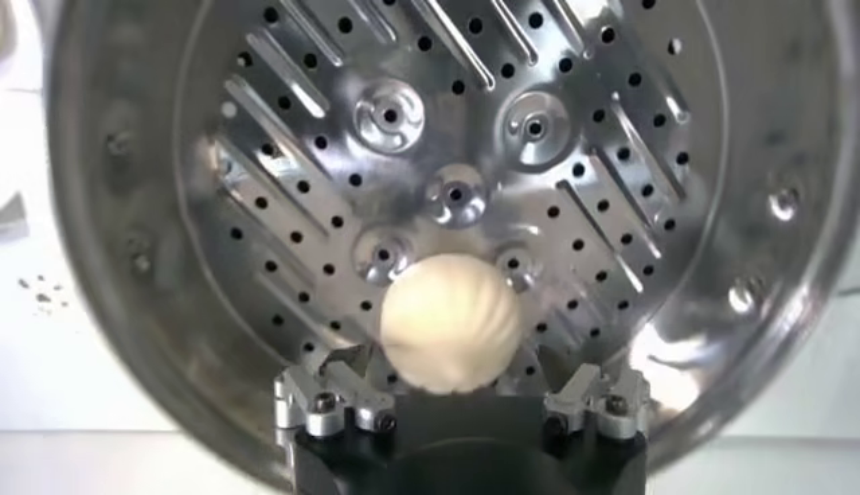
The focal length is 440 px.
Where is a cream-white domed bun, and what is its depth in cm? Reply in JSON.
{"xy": [452, 328], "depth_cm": 21.3}
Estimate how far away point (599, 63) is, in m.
0.211
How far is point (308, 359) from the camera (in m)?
0.262
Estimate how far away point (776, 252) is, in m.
0.196
